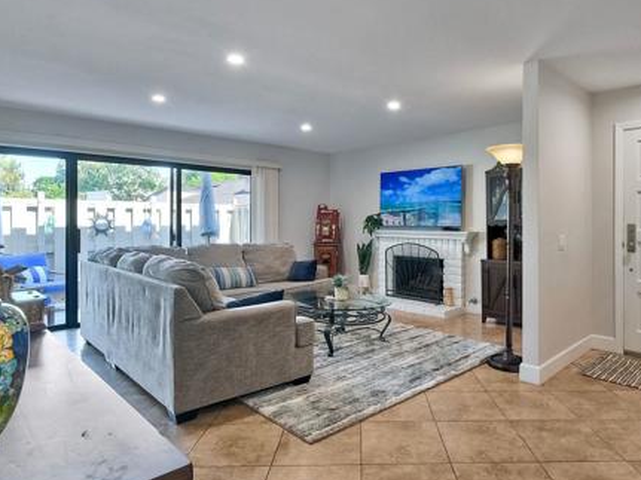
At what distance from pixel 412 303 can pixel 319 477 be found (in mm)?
3896

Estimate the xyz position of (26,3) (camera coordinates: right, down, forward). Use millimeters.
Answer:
(-1585, -1300, 2548)

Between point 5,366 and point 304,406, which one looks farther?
point 304,406

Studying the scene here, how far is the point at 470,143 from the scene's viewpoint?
5.44 meters

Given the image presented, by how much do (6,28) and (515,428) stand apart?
12.9 ft

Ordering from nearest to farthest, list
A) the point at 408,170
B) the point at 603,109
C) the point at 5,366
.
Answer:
the point at 5,366 < the point at 603,109 < the point at 408,170

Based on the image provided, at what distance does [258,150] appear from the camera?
6.65 m

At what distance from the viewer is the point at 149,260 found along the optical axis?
341cm

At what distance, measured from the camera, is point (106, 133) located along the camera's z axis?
213 inches

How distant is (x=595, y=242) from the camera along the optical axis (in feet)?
12.1

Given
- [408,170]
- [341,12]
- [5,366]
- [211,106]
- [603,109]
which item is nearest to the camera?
[5,366]

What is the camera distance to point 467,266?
5.50 meters

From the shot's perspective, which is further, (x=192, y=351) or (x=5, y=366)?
(x=192, y=351)

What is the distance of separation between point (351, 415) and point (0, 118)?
466 centimetres

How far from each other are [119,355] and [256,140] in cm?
371

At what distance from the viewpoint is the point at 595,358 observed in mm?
3499

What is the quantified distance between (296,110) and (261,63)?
1.40 metres

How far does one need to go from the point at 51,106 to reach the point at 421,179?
4354 mm

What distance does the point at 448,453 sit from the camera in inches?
89.0

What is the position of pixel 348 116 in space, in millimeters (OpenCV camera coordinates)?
(350, -1430, 4915)

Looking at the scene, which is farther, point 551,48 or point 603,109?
point 603,109

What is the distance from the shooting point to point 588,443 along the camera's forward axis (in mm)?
2249

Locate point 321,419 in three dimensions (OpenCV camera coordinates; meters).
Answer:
(0.03, 1.09, 2.69)
